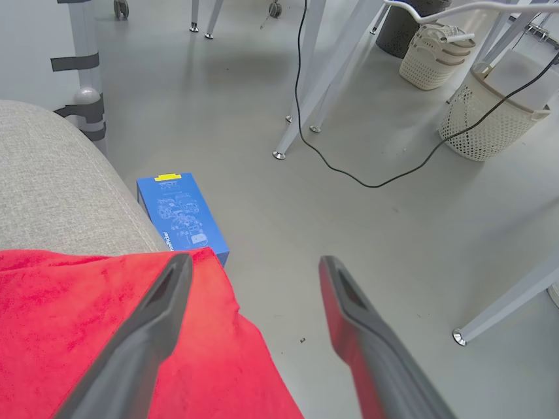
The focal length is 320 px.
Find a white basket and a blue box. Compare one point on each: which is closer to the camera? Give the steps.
White basket: at (425, 70), depth ~ 219.1 cm
Blue box: at (170, 198), depth ~ 81.6 cm
Depths: 81.6 < 219.1
Closer to the camera: blue box
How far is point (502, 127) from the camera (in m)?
1.66
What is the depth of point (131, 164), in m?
1.11
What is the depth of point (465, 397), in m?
0.96
